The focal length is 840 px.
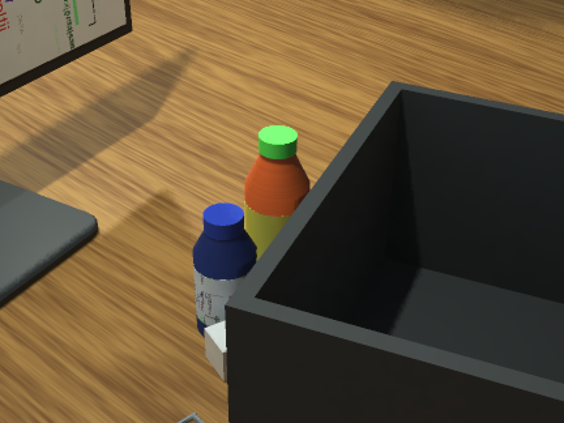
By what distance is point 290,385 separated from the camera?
1.484 ft

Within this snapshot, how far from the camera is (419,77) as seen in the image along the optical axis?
1.075 meters

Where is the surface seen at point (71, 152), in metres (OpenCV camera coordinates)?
(-0.222, -0.063, 0.905)

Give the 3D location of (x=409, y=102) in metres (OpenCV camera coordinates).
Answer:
(0.101, -0.086, 0.660)

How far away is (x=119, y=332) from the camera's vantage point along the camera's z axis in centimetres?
67.3

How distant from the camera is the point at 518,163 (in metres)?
0.649

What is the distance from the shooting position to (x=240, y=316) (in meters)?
0.440

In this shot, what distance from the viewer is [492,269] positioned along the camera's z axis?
71.0 cm

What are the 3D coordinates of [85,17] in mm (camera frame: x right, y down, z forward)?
(-183, -181, 797)

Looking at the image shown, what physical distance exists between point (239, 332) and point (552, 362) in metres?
0.308

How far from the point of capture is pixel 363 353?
419 millimetres

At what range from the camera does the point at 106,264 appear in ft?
2.444

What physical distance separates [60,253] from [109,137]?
224 millimetres

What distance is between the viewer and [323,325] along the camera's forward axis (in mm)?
427
